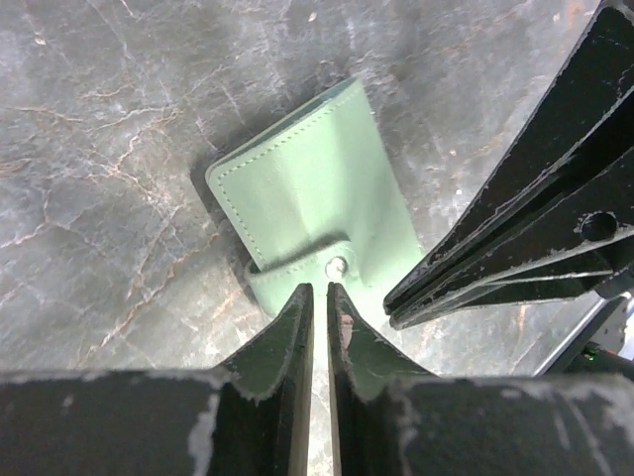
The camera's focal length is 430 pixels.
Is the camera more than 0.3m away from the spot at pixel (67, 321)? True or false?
false
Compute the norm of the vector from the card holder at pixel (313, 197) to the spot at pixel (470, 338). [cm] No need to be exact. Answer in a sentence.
The distance of the card holder at pixel (313, 197) from the spot at pixel (470, 338) is about 18cm.
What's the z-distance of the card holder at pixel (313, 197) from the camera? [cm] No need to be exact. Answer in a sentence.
The card holder at pixel (313, 197) is at a depth of 16cm.
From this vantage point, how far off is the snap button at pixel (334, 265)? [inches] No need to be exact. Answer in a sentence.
Seen from the camera, the snap button at pixel (334, 265) lies at a depth of 7in.
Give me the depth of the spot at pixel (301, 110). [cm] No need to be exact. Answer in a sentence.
Relative to the camera, the spot at pixel (301, 110) sits at a depth of 17cm.
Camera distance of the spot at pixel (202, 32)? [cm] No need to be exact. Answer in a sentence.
In camera coordinates, the spot at pixel (202, 32) has a depth of 14cm.
